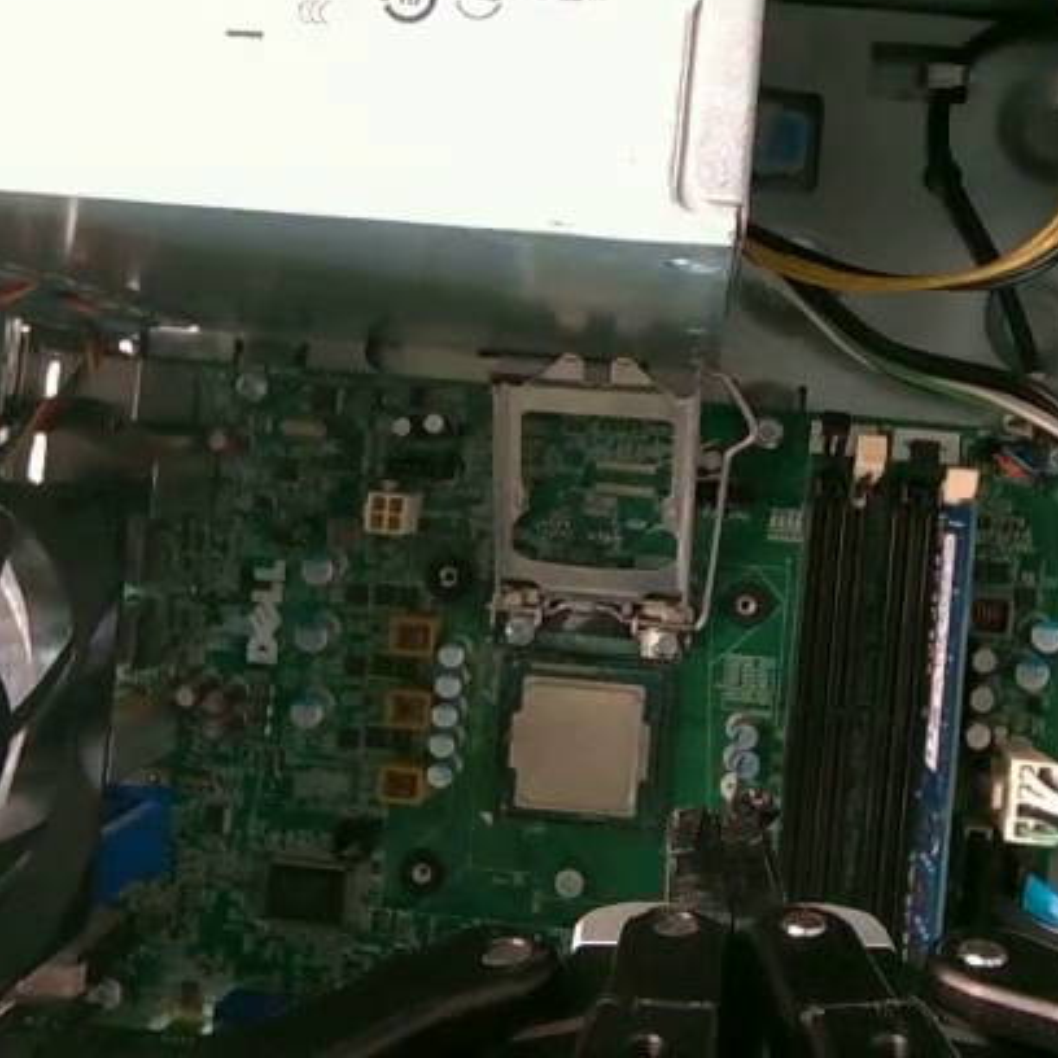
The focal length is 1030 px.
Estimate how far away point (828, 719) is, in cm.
25.1
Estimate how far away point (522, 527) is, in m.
0.261
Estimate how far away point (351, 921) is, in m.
0.258
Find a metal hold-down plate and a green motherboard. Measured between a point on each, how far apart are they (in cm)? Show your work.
Metal hold-down plate: pixel (649, 597), depth ~ 25.4 cm
Green motherboard: pixel (408, 766), depth ~ 25.3 cm
Gap in the image plane ~ 7.3 cm
Depth gap = 25.4 - 25.3 = 0.1 cm
Total distance = sqrt(gap in the image plane**2 + depth gap**2) = sqrt(7.3**2 + 0.1**2) = 7.3 cm
